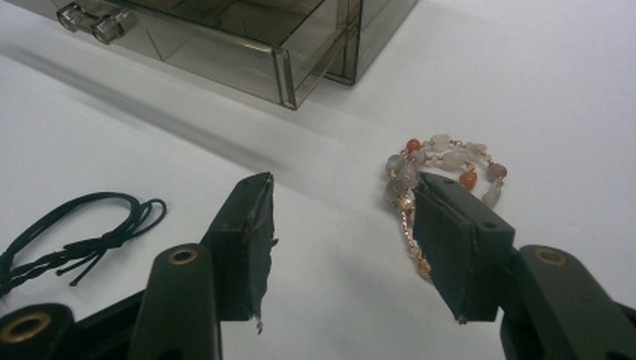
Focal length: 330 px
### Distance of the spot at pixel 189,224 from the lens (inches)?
Approximately 5.9 inches.

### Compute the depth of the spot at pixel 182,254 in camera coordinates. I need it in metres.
Approximately 0.068 metres.

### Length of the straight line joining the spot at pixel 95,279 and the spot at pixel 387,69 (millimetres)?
Approximately 194 millimetres.

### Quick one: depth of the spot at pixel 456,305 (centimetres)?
Approximately 7.4 centimetres.

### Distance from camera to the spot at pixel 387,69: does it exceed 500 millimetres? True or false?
False.

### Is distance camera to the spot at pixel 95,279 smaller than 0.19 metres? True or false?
True.

